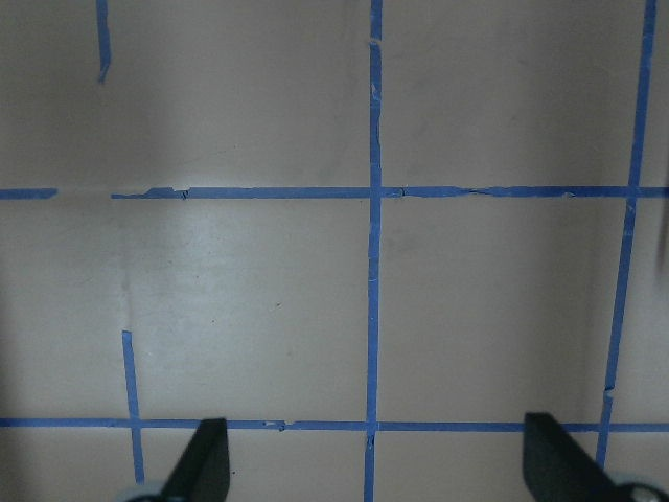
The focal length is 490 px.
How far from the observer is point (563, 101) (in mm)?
432

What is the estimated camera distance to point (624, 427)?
492mm

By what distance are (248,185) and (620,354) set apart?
1.300 feet

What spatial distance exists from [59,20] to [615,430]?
0.658 metres

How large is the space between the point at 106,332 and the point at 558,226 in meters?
0.450

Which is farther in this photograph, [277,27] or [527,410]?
[527,410]

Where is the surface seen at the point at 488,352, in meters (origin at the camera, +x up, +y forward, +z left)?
(-0.100, 0.479, -0.150)

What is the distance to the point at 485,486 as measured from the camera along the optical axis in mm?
508

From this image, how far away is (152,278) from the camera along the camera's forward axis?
1.547ft

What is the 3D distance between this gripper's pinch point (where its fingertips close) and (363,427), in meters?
0.359

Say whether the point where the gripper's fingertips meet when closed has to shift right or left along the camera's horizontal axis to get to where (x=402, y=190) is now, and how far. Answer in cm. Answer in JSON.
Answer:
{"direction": "right", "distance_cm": 5.0}

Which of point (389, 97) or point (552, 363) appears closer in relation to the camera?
point (389, 97)

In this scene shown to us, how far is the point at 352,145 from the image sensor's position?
44.3cm

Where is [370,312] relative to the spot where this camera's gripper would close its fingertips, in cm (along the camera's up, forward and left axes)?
(-0.2, 31.3, -2.1)

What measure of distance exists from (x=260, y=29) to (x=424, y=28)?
143 millimetres

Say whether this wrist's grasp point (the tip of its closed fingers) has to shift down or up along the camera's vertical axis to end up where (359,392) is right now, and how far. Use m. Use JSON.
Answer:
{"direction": "down", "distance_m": 0.085}

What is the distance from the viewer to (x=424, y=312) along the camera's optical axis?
0.472 metres

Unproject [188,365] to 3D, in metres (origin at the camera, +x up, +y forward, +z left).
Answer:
(-0.115, 0.489, 0.149)

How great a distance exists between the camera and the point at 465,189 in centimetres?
44.8

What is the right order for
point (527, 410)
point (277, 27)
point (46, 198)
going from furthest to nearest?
point (527, 410) > point (46, 198) > point (277, 27)

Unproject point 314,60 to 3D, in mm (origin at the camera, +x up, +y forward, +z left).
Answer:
(168, 429, 20)

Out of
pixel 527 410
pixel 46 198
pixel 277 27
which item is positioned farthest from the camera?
pixel 527 410

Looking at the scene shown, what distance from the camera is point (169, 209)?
45.8 centimetres

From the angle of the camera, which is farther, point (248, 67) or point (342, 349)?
point (342, 349)

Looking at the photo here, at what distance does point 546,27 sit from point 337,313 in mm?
317

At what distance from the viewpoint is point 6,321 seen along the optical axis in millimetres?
484

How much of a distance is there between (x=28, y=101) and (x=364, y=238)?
13.08 inches
